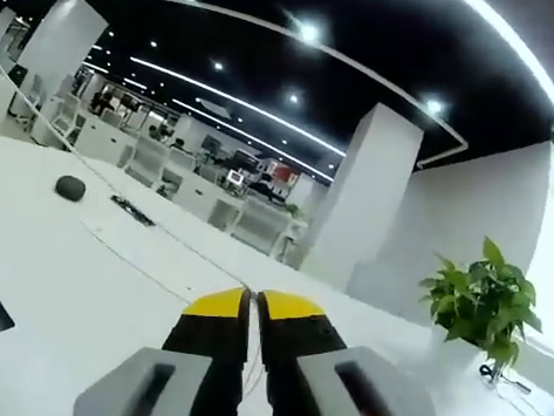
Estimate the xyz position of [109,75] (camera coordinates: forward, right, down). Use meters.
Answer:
(3.814, -3.523, -2.762)

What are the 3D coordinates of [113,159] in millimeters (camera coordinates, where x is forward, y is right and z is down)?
(2176, -1729, -480)

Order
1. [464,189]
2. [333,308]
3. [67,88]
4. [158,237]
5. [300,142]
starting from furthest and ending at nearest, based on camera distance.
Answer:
[300,142]
[67,88]
[464,189]
[333,308]
[158,237]

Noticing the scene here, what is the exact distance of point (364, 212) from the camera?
236.4 cm

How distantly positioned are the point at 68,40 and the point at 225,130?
3.426m

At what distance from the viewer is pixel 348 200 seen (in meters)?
2.364

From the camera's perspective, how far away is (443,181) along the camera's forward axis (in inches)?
97.98

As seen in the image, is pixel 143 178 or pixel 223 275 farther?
pixel 143 178

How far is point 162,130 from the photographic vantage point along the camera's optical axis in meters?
3.956

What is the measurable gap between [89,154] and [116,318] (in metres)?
2.793

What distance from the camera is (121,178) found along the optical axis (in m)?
0.810

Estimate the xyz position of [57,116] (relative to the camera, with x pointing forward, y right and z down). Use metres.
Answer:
(2.104, -2.820, -1.122)

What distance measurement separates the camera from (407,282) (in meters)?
2.222

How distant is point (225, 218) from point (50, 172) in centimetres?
191.5

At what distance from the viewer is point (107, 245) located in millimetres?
356

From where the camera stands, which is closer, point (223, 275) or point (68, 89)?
point (223, 275)

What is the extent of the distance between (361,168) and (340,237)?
0.724 meters

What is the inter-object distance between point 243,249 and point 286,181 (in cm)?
323.4

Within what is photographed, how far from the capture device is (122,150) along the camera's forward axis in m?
2.201

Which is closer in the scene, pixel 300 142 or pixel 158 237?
pixel 158 237

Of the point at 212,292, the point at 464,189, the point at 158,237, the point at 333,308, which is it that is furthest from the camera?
the point at 464,189

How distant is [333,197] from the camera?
8.218 ft

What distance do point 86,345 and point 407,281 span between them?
2653mm
